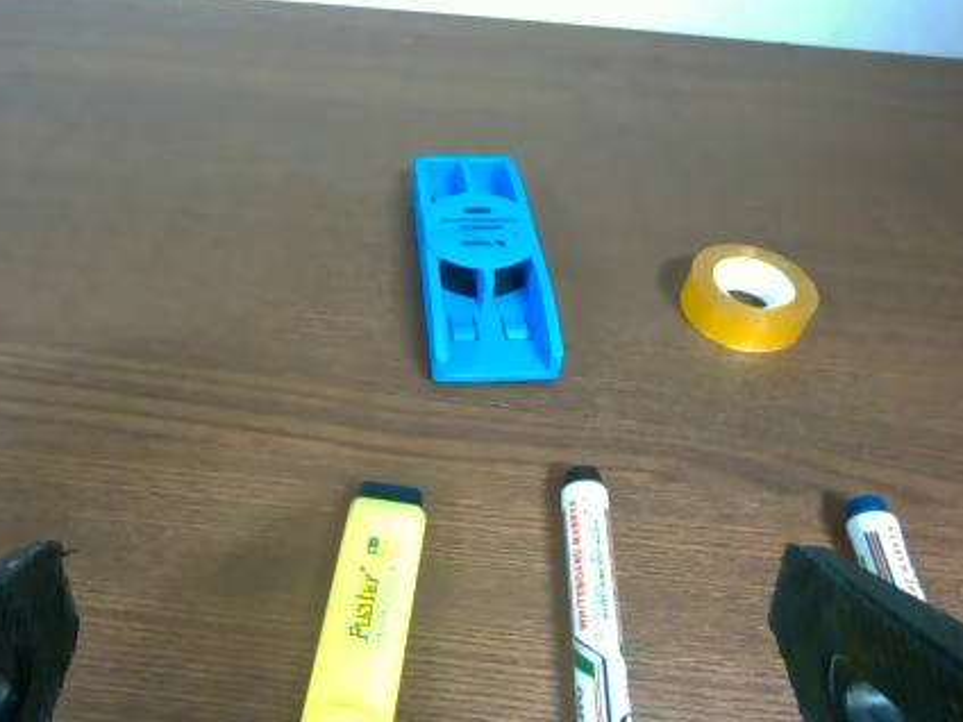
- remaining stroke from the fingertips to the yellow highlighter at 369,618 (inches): 4
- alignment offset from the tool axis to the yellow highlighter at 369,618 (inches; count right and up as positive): -1, -4
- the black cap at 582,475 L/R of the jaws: right
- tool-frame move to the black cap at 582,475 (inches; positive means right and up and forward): 2, -4, 6
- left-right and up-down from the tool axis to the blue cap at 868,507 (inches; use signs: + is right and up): 6, -4
